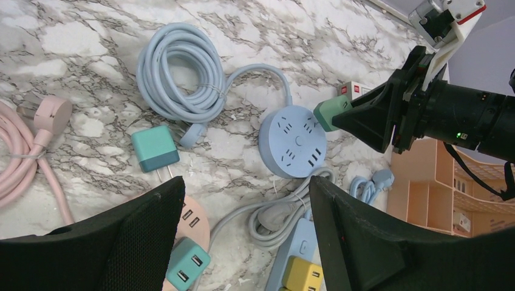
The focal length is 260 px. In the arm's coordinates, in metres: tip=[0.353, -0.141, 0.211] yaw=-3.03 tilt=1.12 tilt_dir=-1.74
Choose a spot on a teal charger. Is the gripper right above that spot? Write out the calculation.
Teal charger: pixel (152, 140)
Going straight down, the gripper lands at: (169, 187)
Error right in the image ≈ -0.027 m
Error up in the image ≈ 0.050 m
Image right, in the arm's axes = (cos(yaw), sin(yaw)) = (cos(-3.03), sin(-3.03)) = (-0.994, -0.111)
Image up, in the arm's axes = (-sin(yaw), cos(yaw)) = (0.111, -0.994)
Move = error right · image right + error up · image up = -0.027 · (-0.994, -0.111) + 0.050 · (0.111, -0.994) = (0.032, -0.047) m
Target = tip + move = (0.353, -0.141) + (0.032, -0.047) = (0.385, -0.188) m
Length of the move = √(0.032² + (-0.047)²) = 0.057 m
Lined up (within 0.02 m)? 0.057 ≥ 0.02, so no
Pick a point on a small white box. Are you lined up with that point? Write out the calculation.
Small white box: pixel (353, 89)
Going straight down, the gripper lands at: (169, 187)
Error right in the image ≈ 0.291 m
Error up in the image ≈ 0.172 m
Image right, in the arm's axes = (cos(yaw), sin(yaw)) = (cos(-3.03), sin(-3.03)) = (-0.994, -0.111)
Image up, in the arm's axes = (-sin(yaw), cos(yaw)) = (0.111, -0.994)
Move = error right · image right + error up · image up = 0.291 · (-0.994, -0.111) + 0.172 · (0.111, -0.994) = (-0.270, -0.203) m
Target = tip + move = (0.353, -0.141) + (-0.270, -0.203) = (0.083, -0.344) m
Length of the move = √((-0.270)² + (-0.203)²) = 0.338 m
Lined up (within 0.02 m)? 0.338 ≥ 0.02, so no
